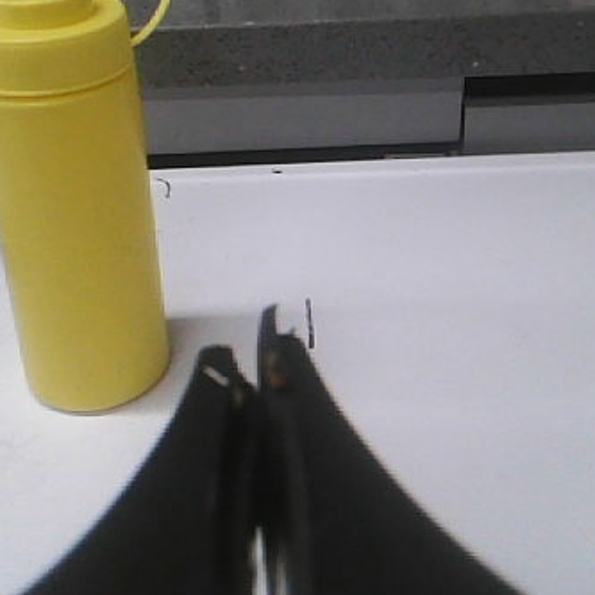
With respect to the fingers, the bottle is located on the left.
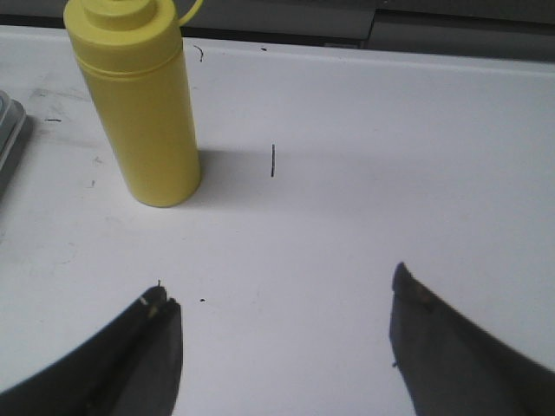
With respect to the fingers, the bottle is located on the left.
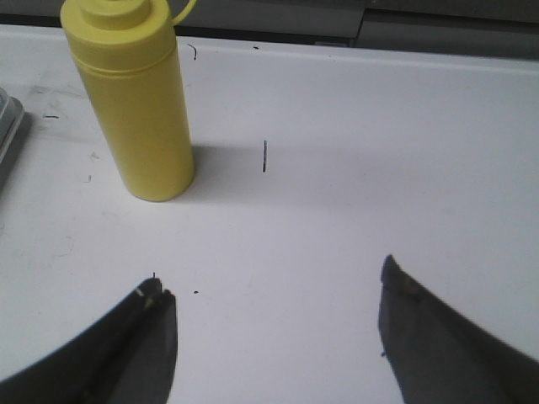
With respect to the fingers, the bottle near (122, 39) is located on the left.
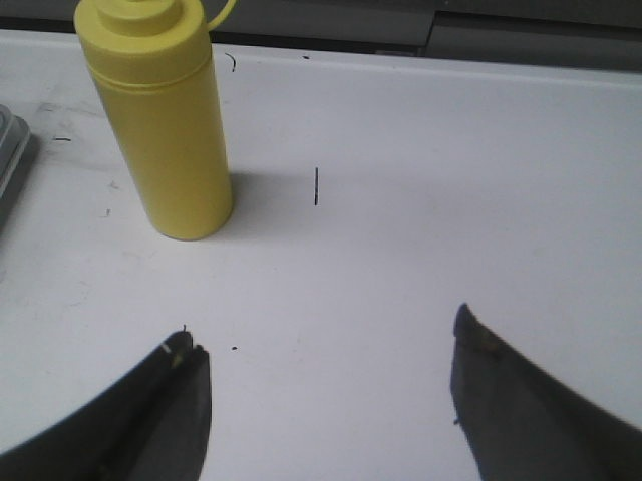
With respect to the fingers, the bottle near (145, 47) is located on the left.
